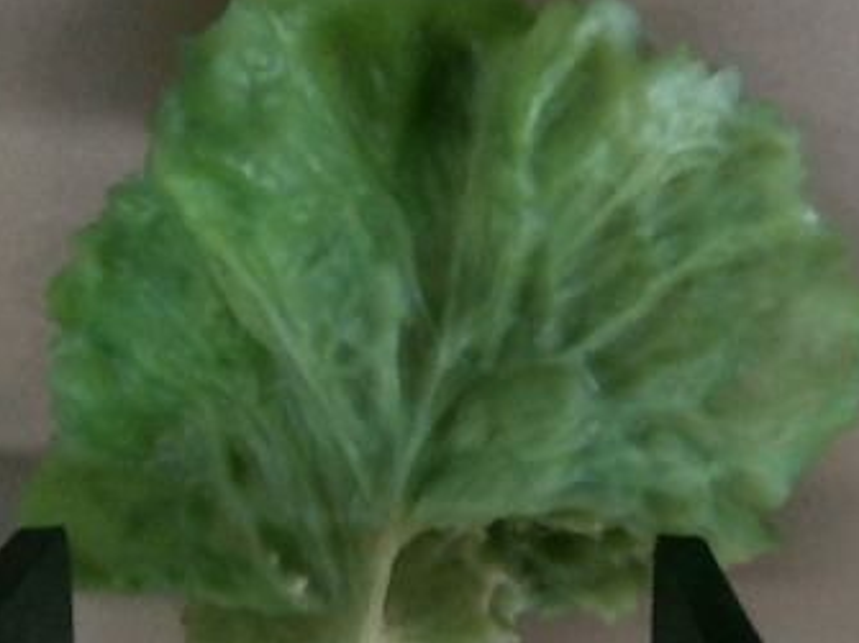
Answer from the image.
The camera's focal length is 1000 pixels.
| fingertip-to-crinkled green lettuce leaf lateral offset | right 1 centimeter |
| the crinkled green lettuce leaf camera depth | 14 centimeters |
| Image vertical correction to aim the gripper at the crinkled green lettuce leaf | up |
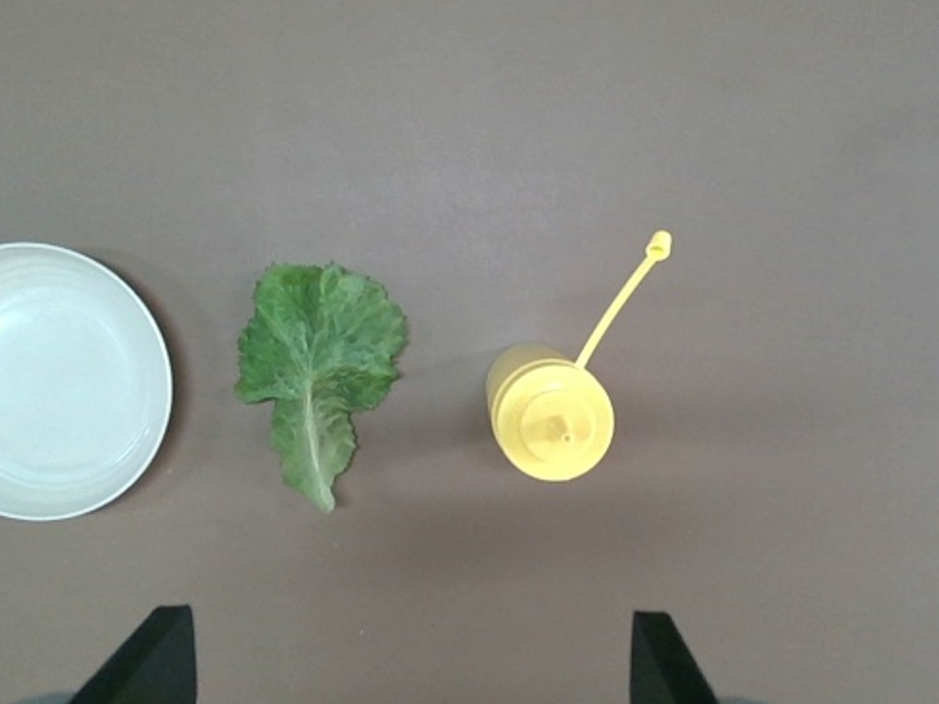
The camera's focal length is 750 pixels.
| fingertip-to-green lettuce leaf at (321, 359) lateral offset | left 9 centimeters |
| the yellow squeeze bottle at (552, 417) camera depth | 38 centimeters |
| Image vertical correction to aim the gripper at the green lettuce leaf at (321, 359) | up |
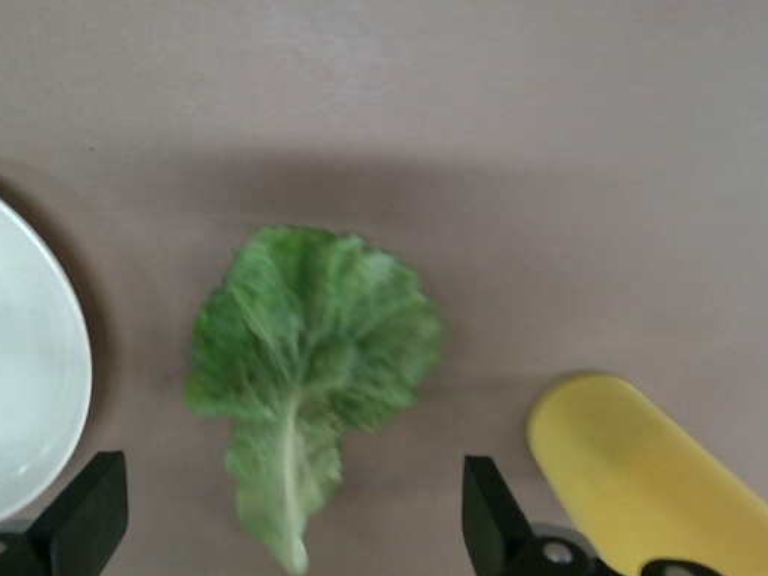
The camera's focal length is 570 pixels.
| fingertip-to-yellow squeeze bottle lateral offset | right 13 centimeters |
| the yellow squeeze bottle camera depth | 21 centimeters |
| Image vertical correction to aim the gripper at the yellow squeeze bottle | down |
